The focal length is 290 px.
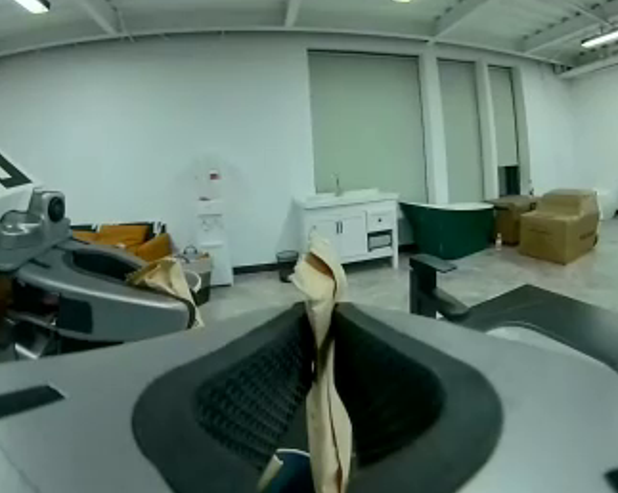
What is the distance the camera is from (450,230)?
3248 mm

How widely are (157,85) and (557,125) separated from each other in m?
6.675

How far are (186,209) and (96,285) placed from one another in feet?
11.231

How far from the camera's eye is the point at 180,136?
304.4 cm

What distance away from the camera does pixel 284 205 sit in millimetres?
3456

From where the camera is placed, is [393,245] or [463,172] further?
[463,172]

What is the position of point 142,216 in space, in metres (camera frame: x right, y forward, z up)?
(-1.977, 3.217, 0.266)

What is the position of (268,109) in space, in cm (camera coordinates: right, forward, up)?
(-49.6, 312.5, 158.8)

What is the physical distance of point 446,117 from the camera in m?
3.765

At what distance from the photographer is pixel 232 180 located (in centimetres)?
327.5

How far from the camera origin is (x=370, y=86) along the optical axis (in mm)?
3332

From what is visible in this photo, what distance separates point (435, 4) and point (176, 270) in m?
4.057

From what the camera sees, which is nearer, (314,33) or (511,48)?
(314,33)

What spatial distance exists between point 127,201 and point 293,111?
2.286m

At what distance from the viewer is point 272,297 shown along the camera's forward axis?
2.998 m

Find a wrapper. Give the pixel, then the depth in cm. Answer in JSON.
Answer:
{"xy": [322, 413], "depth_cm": 12.2}

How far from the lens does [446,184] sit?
3.802 m

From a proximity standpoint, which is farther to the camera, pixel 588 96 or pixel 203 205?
pixel 588 96
